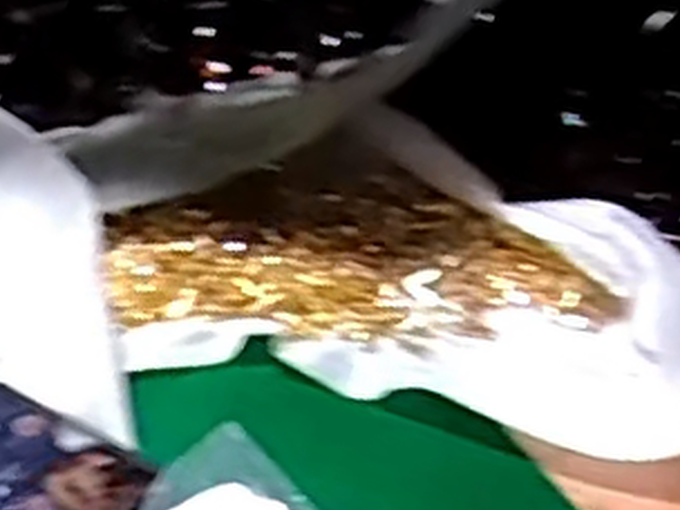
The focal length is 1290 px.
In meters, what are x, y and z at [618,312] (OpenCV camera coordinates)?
(0.121, 0.026, 0.587)

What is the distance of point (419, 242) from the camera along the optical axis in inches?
23.95

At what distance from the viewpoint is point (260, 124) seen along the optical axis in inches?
21.19

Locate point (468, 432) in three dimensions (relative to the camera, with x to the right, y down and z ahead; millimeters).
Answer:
(50, 71, 520)

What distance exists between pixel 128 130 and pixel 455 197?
0.542ft

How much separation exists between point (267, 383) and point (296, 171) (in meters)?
0.137

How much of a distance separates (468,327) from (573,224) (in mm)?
65

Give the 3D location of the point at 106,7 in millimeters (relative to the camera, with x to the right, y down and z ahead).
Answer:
(-108, -114, 594)

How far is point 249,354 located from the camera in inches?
20.99

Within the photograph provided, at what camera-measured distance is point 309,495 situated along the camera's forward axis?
0.475m

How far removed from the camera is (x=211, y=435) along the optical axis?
0.483 meters

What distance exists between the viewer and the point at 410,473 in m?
0.499

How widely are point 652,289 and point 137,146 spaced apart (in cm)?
22.4

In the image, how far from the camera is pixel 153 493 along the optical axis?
0.448 metres

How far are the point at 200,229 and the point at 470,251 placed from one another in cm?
12.7

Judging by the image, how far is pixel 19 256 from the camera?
51.3 cm

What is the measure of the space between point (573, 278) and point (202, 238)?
0.165m

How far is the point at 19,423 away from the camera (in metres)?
0.474
